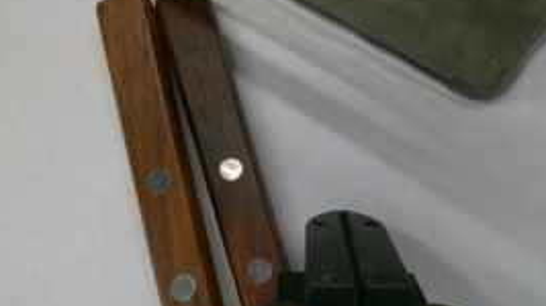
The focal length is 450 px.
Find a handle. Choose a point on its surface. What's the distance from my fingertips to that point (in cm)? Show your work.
Where the fingertips would meet: at (331, 248), depth ≈ 11.2 cm
Handle: at (189, 292), depth ≈ 10.4 cm
Ahead = object depth − fingertip depth = 10.4 − 11.2 = -0.8 cm
Right of the fingertips ≈ -3.4 cm
Down from the fingertips ≈ 1.0 cm
Straight-line distance = √(ahead² + right² + down²) = √((-0.8)² + (-3.4)² + 1.0²) = 3.6 cm
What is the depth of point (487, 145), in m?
0.12
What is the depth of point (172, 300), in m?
0.10
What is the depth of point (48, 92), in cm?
12.6
